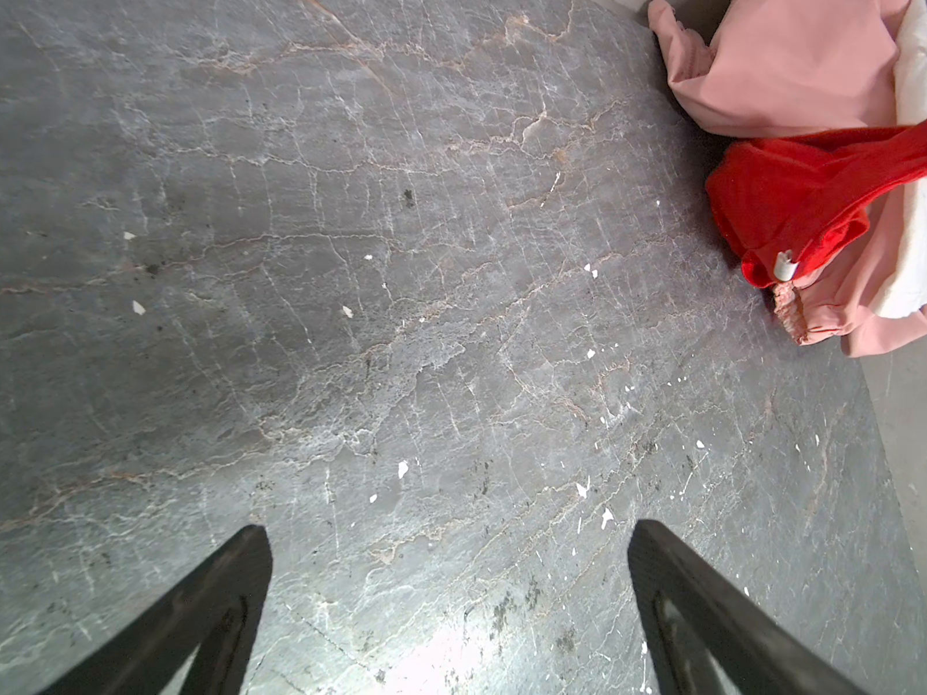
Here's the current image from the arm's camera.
> Should a planner that only sees the right half of the picture be able to grasp the red fabric @ 791,189?
Yes.
> Suppose a half-photo thumbnail must include the part of the pink garment @ 795,70. Which half, left or right, should it show?
Right.
> Gust hitting the pink garment @ 795,70 on its outward-facing side: would it move right or left in the photo?
Left.
